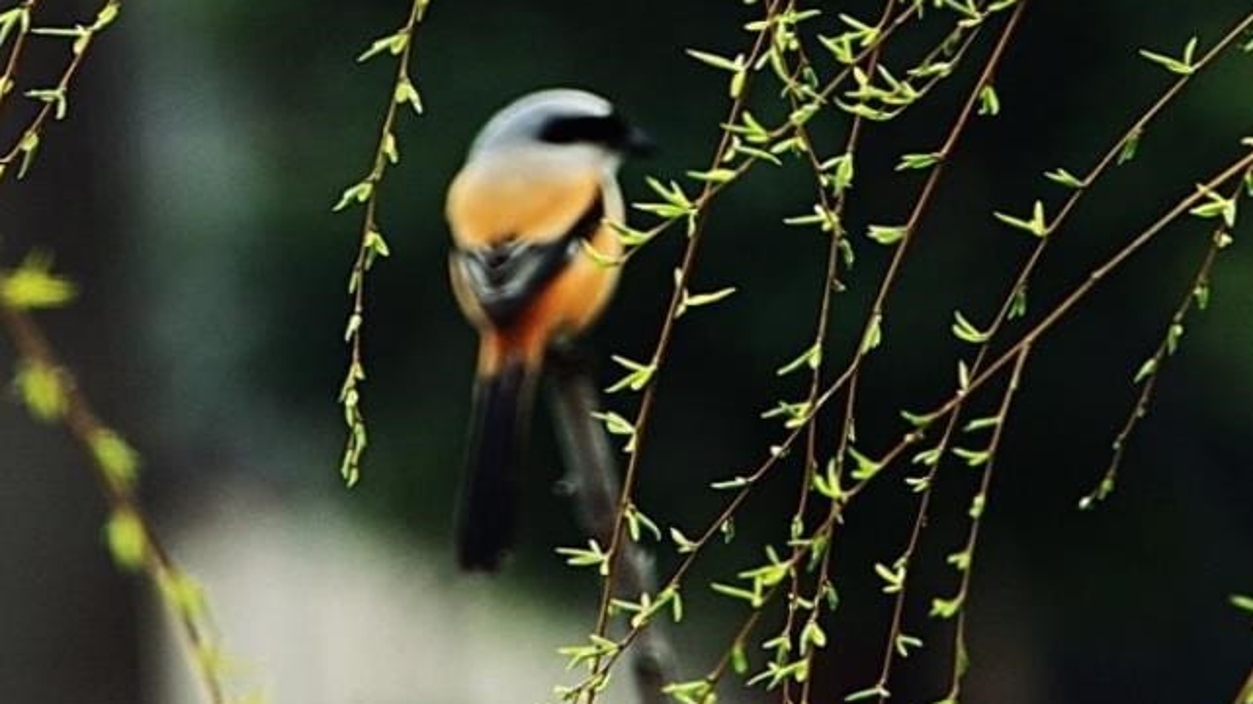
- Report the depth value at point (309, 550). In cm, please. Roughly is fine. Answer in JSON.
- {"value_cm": 155}
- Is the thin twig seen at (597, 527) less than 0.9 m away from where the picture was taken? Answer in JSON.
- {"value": false}
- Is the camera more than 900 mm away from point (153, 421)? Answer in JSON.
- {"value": true}
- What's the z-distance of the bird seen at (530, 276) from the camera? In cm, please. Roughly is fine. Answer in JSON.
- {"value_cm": 145}
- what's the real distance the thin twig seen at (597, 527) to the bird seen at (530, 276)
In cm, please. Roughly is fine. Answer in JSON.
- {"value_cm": 12}
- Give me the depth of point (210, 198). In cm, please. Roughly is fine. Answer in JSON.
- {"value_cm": 158}
